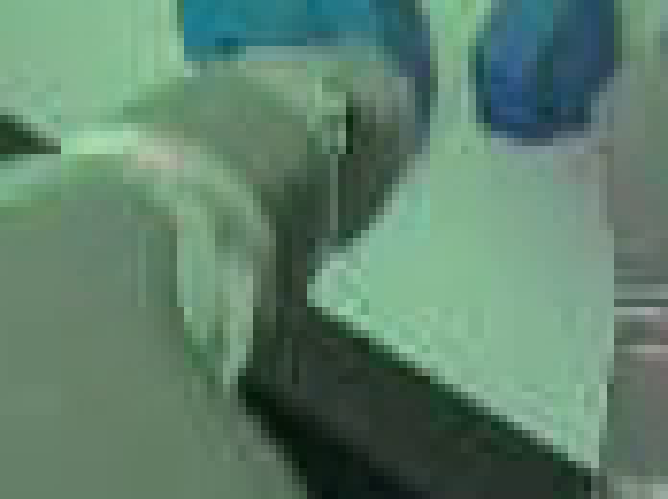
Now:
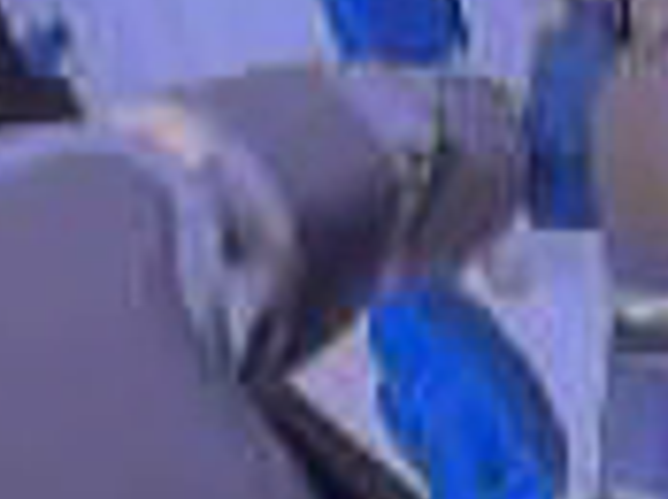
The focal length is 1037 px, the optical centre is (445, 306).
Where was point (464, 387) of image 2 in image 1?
out of view
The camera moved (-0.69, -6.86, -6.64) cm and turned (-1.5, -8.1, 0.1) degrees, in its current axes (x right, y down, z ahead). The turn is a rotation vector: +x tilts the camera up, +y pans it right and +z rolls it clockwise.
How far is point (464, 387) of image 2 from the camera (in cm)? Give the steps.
In image 1: out of view, so can't triangulate
Estimated depth ~ 23.5 cm
